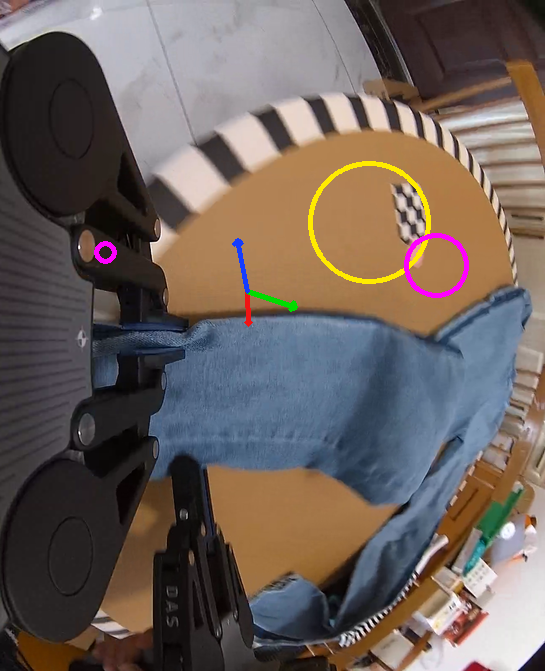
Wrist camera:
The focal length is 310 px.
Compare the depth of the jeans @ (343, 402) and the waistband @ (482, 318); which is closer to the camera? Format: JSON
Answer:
{"estimate": "jeans"}
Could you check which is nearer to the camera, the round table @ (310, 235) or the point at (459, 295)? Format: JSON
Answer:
{"estimate": "round table @ (310, 235)"}
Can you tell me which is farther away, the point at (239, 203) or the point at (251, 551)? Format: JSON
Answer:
{"estimate": "point at (251, 551)"}
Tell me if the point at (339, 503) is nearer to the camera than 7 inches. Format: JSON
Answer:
{"estimate": false}
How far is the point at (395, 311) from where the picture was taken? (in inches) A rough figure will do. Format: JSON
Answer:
{"estimate_in": 10}
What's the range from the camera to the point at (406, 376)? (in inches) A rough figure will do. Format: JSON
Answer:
{"estimate_in": 8}
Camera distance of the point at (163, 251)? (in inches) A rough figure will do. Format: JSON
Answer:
{"estimate_in": 6}
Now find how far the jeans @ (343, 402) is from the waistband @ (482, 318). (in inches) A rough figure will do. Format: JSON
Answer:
{"estimate_in": 11}
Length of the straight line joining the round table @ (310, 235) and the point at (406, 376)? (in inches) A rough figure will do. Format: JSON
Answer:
{"estimate_in": 5}
